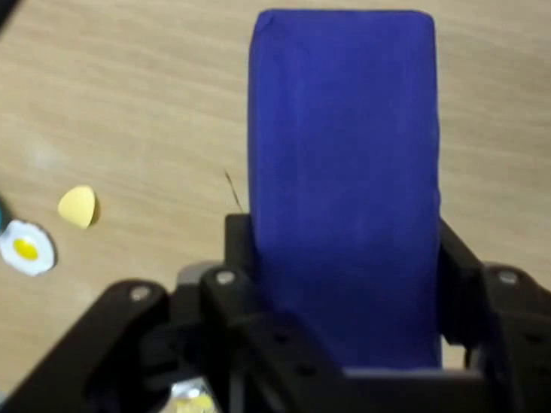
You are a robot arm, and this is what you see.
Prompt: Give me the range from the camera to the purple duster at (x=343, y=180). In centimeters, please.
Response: 14.4

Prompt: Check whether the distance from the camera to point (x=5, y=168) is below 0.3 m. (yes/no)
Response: No.

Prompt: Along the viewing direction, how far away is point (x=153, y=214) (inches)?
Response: 20.8

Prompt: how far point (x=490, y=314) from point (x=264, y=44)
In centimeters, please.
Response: 8.4

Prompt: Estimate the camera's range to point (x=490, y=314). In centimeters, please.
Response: 11.0

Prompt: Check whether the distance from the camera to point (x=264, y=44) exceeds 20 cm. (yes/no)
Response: No.

